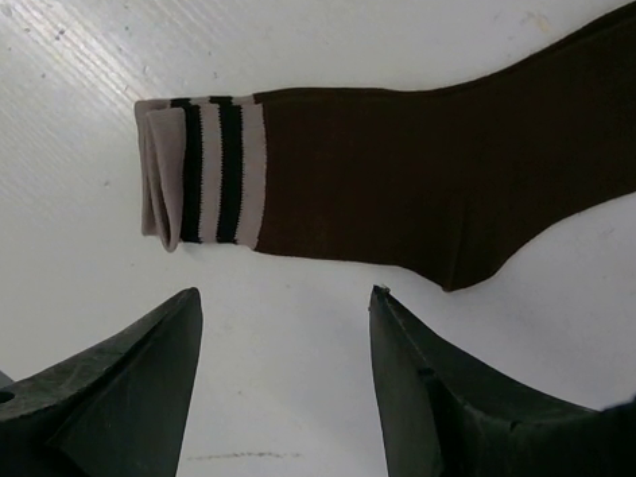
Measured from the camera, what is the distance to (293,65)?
0.251 metres

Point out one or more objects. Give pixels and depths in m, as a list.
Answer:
- sock (453, 178): 0.260 m

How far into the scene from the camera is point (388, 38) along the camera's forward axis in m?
0.247

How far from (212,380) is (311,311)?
73mm

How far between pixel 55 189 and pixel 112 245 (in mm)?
41

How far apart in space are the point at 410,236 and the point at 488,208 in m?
0.041

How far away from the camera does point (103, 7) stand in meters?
0.245

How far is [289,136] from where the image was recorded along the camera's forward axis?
25.4 centimetres

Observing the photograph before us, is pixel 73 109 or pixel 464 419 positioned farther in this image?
pixel 73 109

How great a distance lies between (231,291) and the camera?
0.288 metres

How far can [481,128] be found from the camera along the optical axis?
0.253m

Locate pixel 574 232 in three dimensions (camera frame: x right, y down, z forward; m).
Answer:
(0.130, -0.003, 0.272)

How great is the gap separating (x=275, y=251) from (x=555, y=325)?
156 millimetres

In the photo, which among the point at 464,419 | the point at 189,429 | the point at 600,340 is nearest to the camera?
the point at 464,419

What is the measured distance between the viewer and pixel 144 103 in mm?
252

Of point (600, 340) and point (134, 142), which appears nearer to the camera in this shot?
point (134, 142)

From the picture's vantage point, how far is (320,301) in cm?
28.8

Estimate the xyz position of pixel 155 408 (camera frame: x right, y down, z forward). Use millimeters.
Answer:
(-32, 34, 103)
